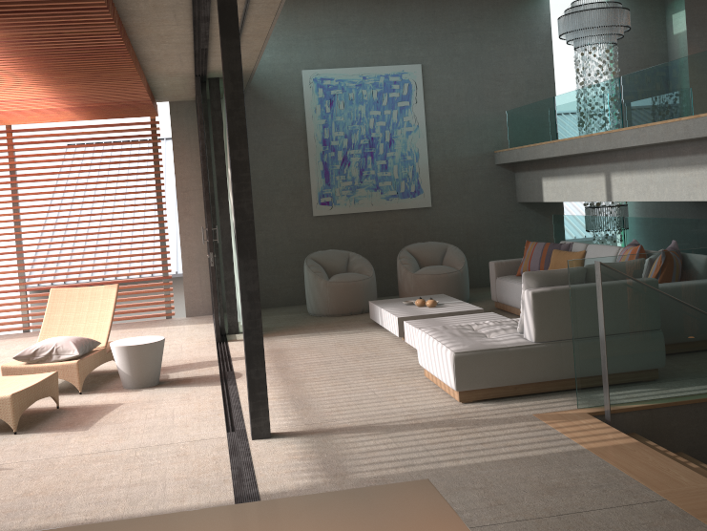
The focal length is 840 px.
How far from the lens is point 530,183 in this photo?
1180cm

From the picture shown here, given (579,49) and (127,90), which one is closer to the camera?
(127,90)

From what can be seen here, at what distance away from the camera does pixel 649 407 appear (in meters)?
5.60

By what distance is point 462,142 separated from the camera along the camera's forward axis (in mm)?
12168

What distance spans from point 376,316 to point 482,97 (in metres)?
4.32

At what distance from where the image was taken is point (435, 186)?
1215 cm

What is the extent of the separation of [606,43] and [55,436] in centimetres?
919

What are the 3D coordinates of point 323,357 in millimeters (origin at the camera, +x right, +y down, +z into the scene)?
(-279, 861, 7980)

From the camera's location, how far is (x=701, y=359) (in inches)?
227

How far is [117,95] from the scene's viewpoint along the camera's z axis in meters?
8.96

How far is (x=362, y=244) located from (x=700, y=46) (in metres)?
5.71

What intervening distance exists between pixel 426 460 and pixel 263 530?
3274 mm

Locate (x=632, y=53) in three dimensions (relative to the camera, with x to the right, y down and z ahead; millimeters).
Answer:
(4175, -3167, 12543)

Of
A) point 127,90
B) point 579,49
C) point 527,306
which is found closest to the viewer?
point 527,306

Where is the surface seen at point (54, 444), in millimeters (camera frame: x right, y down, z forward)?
(-2018, 1206, 5745)

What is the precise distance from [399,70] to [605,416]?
24.6 feet

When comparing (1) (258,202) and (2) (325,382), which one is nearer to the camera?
(2) (325,382)

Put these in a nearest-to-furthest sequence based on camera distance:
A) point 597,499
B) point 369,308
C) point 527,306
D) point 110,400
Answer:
point 597,499 < point 527,306 < point 110,400 < point 369,308

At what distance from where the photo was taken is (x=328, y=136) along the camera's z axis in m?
11.8

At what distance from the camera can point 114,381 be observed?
25.2ft

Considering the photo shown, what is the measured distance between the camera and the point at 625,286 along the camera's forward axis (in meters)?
5.63

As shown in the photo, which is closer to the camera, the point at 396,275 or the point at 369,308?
the point at 369,308

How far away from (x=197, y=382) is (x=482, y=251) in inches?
238
